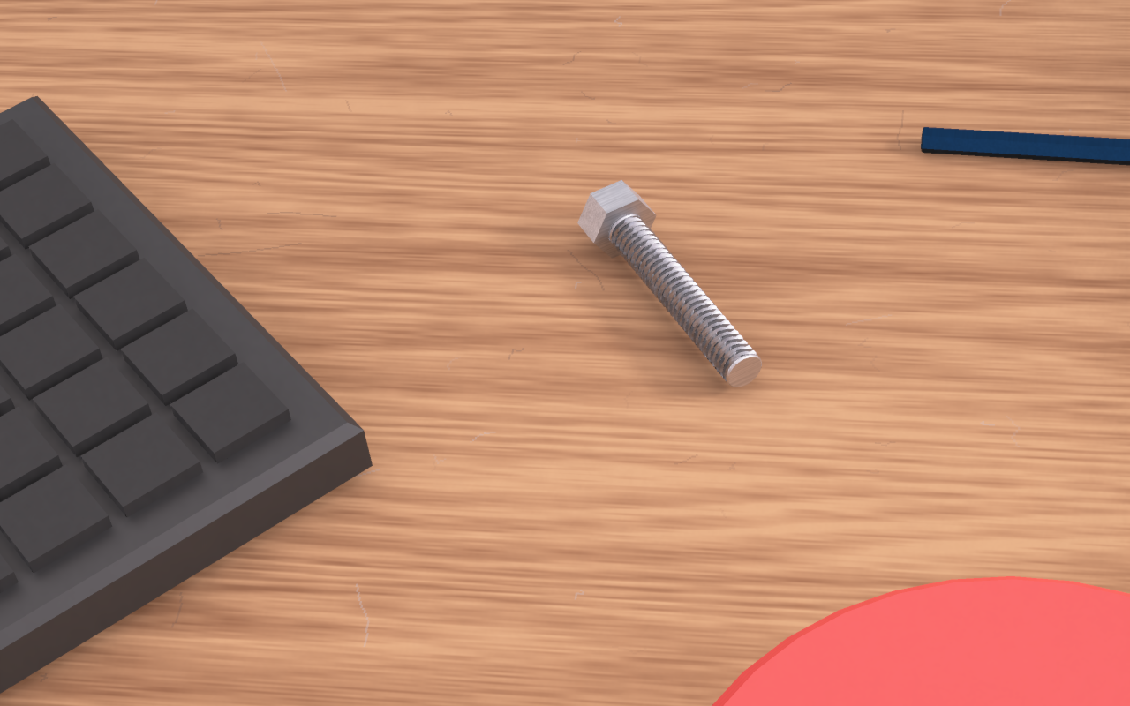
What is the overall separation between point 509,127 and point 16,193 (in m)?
0.10

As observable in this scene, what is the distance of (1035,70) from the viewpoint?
492 mm

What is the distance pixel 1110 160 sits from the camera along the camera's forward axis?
0.47m

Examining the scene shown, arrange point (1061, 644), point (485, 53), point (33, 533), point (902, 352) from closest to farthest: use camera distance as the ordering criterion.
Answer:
point (1061, 644), point (33, 533), point (902, 352), point (485, 53)

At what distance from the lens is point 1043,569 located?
1.316 ft

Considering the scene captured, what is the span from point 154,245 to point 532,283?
7.6cm

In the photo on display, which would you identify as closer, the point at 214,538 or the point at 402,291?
the point at 214,538

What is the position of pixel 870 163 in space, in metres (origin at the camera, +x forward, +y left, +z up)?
(0.477, -0.063, 0.039)

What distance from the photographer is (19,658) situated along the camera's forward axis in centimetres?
40.1

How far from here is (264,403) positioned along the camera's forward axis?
0.42 metres

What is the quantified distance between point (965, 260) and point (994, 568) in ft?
0.25

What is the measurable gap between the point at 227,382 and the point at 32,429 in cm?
3.7

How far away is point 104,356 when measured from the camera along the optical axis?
0.44 m

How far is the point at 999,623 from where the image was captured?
270 millimetres

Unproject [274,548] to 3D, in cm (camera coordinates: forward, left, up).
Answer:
(42.2, 5.3, -3.6)

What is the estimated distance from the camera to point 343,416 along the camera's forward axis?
16.71 inches

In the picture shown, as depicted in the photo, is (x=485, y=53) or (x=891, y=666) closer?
(x=891, y=666)
